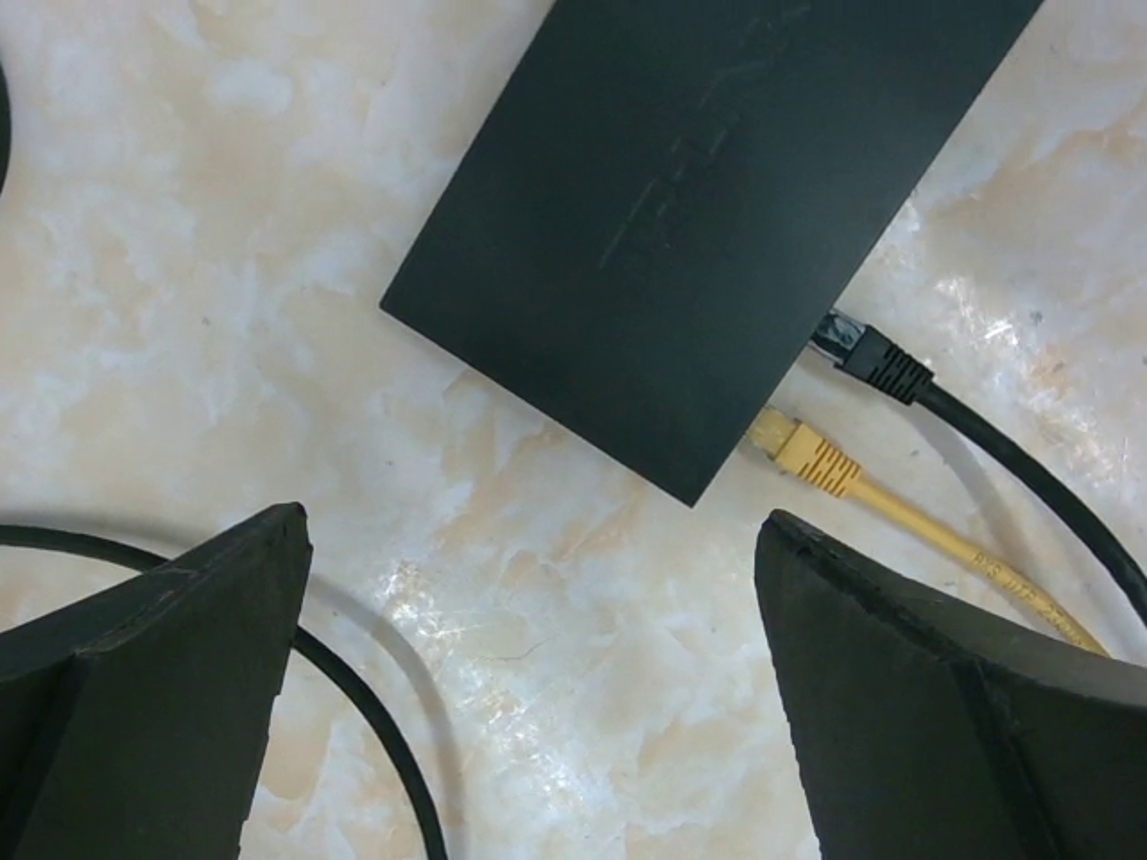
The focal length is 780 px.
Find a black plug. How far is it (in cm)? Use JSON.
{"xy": [873, 361], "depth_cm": 19.9}
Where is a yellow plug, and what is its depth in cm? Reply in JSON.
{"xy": [805, 448], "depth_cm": 20.6}
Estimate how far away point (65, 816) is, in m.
0.073
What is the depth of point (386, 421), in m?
0.237
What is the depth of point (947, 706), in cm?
8.1
